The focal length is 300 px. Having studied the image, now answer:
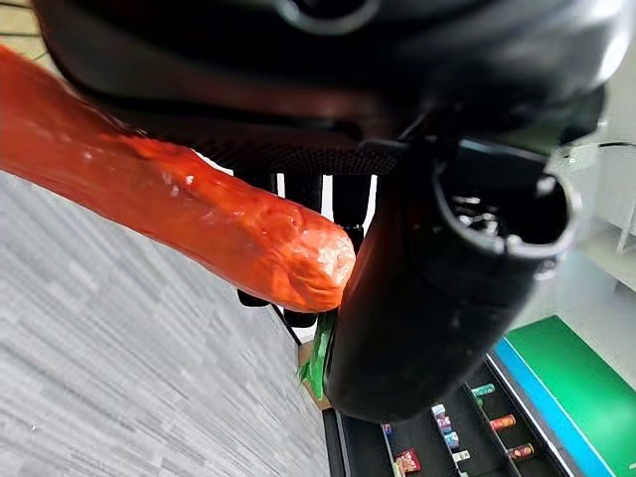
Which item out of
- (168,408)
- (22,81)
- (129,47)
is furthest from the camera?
(168,408)

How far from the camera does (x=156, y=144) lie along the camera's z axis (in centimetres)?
7.1

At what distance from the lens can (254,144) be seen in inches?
2.38

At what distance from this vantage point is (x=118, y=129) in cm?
7.0

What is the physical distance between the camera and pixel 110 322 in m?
0.974

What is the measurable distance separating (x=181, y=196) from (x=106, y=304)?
1.172m

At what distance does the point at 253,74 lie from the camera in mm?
44

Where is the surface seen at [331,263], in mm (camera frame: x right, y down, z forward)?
(-1, 4, 89)

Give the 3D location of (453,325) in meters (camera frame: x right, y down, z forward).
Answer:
(0.024, 0.015, 0.061)

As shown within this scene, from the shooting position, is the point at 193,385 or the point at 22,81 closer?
the point at 22,81

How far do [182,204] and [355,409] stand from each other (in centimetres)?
7.0

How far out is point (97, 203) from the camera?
7.5cm

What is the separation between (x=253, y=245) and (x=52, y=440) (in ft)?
3.289

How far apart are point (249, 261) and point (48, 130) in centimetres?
5.5

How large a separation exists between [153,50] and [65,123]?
0.045 metres

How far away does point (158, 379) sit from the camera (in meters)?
1.075

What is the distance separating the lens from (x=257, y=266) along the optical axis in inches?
3.10

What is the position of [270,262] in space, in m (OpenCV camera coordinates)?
(-0.017, 0.003, 0.079)

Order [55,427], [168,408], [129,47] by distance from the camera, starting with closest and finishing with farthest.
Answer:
[129,47], [55,427], [168,408]

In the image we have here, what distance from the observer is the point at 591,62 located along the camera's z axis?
0.051 metres

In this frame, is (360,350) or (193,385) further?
(193,385)

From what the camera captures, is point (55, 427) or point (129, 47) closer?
point (129, 47)
